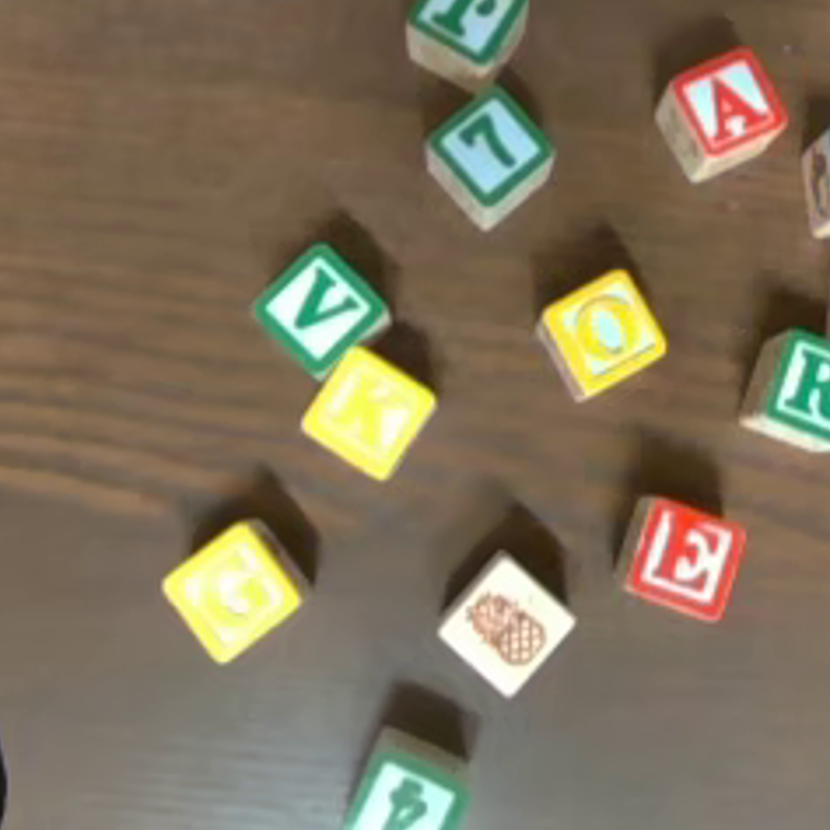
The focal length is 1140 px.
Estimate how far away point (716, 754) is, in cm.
36.5
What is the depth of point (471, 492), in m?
0.369
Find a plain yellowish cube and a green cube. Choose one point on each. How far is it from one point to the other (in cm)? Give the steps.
Plain yellowish cube: at (236, 586), depth ≈ 33.2 cm
Green cube: at (323, 309), depth ≈ 34.4 cm
Offset in the image plane ≈ 8.4 cm
Depth offset = 34.4 − 33.2 = 1.2 cm
Straight-line distance = √(offset in the image plane² + depth offset²) = √(8.4² + 1.2²) = 8.5 cm
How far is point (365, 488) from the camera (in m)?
0.367
